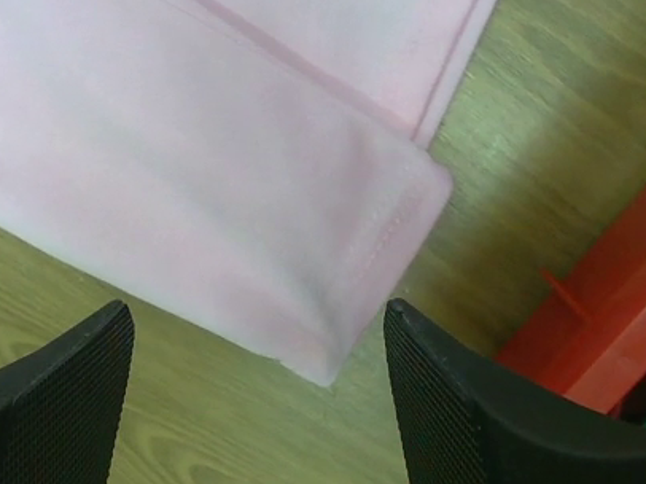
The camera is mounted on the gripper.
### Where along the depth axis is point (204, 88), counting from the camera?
8.3 in

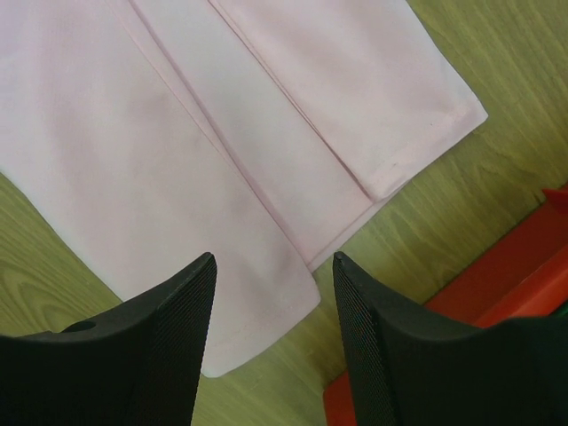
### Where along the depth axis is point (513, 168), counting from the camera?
9.0 in

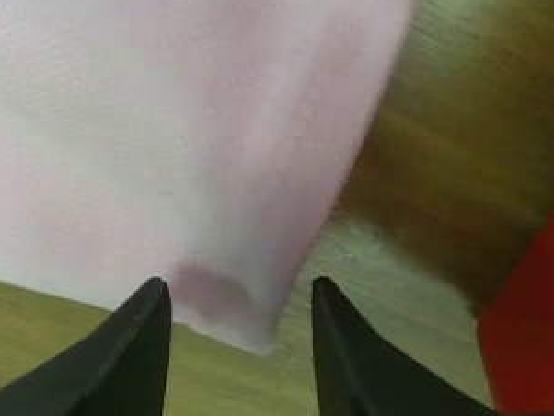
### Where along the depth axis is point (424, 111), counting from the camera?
6.3 in

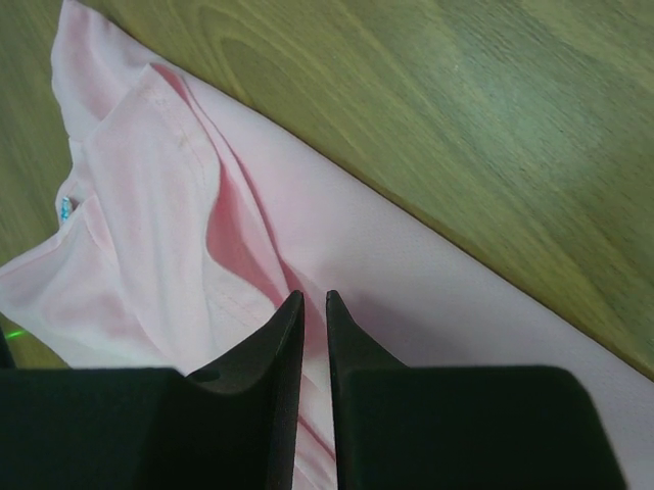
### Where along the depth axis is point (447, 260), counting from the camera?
5.3 in

